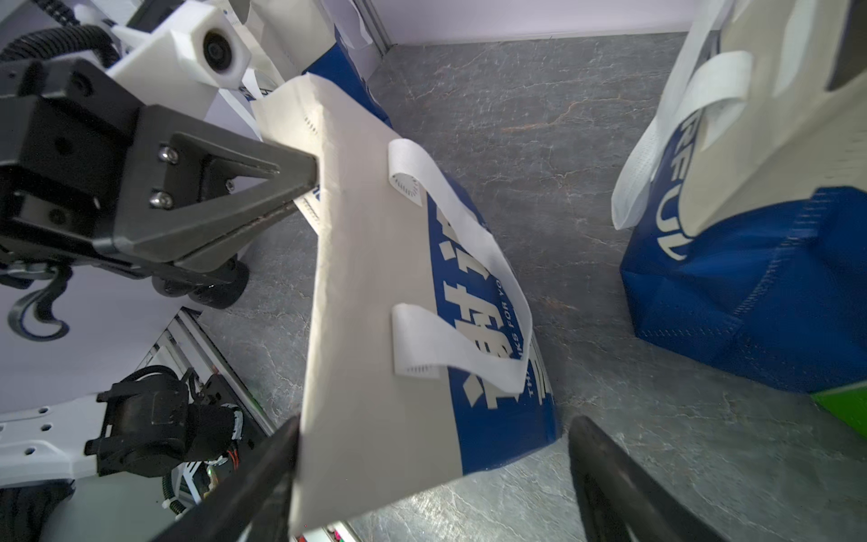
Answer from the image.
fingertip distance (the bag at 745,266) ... 19 cm.
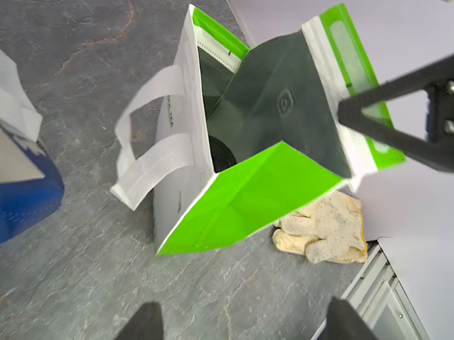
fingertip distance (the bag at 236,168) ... 10 cm.
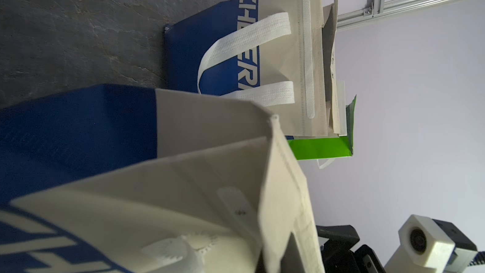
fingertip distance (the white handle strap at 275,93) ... 18 cm.
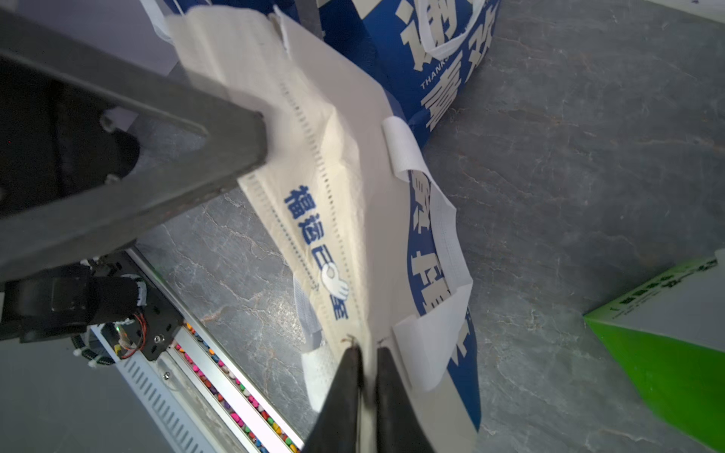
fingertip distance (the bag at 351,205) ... 6 cm.
